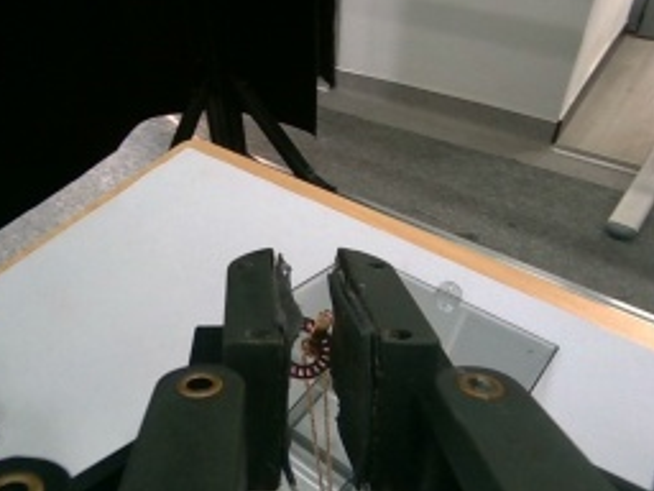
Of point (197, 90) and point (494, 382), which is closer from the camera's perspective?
point (494, 382)

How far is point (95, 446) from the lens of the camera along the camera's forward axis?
1.250ft

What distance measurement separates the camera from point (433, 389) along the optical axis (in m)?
0.073

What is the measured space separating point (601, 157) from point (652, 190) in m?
0.199

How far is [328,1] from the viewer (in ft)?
6.097

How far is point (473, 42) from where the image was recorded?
5.619 ft

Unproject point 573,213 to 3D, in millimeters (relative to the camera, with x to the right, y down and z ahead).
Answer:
(643, -83, 1554)

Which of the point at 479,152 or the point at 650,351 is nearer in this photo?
the point at 650,351

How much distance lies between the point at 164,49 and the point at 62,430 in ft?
4.462

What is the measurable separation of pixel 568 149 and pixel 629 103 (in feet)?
1.154

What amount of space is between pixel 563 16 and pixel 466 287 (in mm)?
1323

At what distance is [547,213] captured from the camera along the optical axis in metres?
1.556

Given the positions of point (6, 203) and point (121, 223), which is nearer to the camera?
point (121, 223)

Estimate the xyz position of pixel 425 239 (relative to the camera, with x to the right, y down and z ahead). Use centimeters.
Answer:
(9.0, -0.6, 53.9)

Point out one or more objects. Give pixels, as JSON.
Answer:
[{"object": "small copper coil", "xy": [312, 346]}]

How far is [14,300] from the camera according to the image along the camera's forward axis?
48.3 cm

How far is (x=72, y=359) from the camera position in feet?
1.431

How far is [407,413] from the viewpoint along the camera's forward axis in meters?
0.079
